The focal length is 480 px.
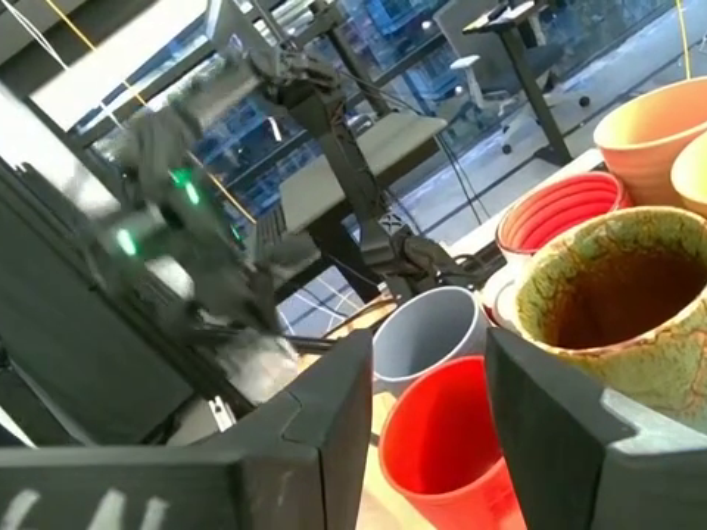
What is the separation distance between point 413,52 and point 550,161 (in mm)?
1443

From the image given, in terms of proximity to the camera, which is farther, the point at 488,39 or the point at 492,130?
the point at 492,130

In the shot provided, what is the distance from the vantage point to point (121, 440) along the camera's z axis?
305.3 cm

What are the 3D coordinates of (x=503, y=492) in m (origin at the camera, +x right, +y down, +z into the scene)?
(0.066, 0.100, 0.204)

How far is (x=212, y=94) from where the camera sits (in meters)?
0.544

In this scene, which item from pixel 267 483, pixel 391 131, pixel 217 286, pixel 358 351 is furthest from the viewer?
pixel 391 131

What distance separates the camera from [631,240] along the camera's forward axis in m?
0.251

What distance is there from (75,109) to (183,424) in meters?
2.553

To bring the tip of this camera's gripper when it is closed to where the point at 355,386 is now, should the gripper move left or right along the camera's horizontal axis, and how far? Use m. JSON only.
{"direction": "left", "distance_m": 0.019}

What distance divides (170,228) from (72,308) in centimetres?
290.4

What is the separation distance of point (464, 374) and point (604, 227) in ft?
0.378

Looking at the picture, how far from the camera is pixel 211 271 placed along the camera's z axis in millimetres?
504

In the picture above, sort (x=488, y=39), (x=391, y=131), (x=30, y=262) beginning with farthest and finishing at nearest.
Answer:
1. (x=488, y=39)
2. (x=30, y=262)
3. (x=391, y=131)

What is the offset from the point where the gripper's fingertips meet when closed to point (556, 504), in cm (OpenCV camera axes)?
(1.1, 1.7, -3.9)

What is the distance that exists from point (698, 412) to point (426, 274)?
0.546 meters

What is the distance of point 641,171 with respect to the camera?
0.907 ft

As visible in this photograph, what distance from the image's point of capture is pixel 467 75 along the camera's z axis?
3491 mm

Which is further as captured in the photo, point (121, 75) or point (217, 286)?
point (121, 75)

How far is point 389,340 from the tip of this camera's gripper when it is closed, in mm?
251

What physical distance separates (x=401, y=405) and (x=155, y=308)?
53.8 cm

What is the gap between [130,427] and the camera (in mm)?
3068

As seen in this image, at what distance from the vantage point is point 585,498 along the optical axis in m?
0.061

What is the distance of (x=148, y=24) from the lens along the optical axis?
360.6 cm

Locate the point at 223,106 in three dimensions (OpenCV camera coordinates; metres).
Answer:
(-0.144, -0.177, 0.545)

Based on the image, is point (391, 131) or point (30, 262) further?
point (30, 262)

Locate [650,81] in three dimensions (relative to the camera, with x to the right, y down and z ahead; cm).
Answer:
(207.3, -128.3, 316.5)

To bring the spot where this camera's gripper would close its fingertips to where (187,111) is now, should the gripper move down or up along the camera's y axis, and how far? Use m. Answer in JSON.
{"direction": "up", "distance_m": 0.181}
